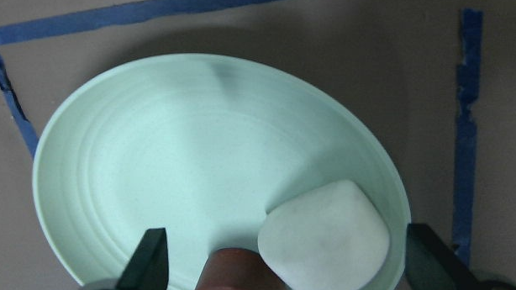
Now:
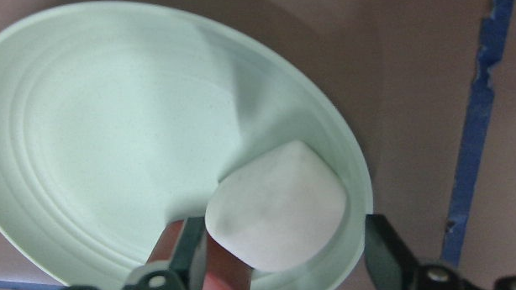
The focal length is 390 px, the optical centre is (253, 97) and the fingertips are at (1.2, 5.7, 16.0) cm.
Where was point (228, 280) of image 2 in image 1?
out of view
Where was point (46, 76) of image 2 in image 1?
[107, 126]
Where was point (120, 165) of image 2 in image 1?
[172, 199]
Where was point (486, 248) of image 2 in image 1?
[490, 268]
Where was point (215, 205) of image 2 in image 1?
[269, 235]
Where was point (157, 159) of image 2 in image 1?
[206, 191]
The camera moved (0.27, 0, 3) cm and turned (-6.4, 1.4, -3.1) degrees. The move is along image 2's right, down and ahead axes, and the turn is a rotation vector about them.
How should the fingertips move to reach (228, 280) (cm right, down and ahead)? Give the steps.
Same point in image 1: out of view, so can't triangulate
Estimated depth ≈ 18.9 cm
Right of the camera = (x - centre x) * depth / focal length = (228 - 253) * 18.9 / 390 = -1.2 cm
Down from the camera = (y - centre y) * depth / focal length = (280 - 97) * 18.9 / 390 = 8.9 cm
Offset = (right, down, depth) - fingertips = (-1.2, 8.9, 18.9) - (1.2, 5.7, 16.0) = (-2.4, 3.2, 2.9) cm
Between the fingers? no
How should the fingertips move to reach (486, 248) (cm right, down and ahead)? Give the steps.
Same point in image 1: (490, 268)
Lens distortion: small
Without the rotation = (490, 268) rotated by (6.4, -1.4, 3.1) degrees = (460, 228)
Disparity in x = 460 - 486 = -26 px
Pixels from centre = 460 - 253 = 207 px
Depth = (focal length * move right - pixels from centre * move ahead) / disparity = (390 * 0.27 - 207 * 3) / (-26) = (105.3 - 621) / (-26) = -515.7 / (-26) = 19.8 cm
Right of the camera = (x - centre x) * depth / focal length = (486 - 253) * 19.8 / 390 = 11.8 cm
Down from the camera = (y - centre y) * depth / focal length = (248 - 97) * 19.8 / 390 = 7.7 cm
Offset = (right, down, depth) - fingertips = (11.8, 7.7, 19.8) - (1.2, 5.7, 16.0) = (10.6, 2.0, 3.8) cm
Between the fingers? no
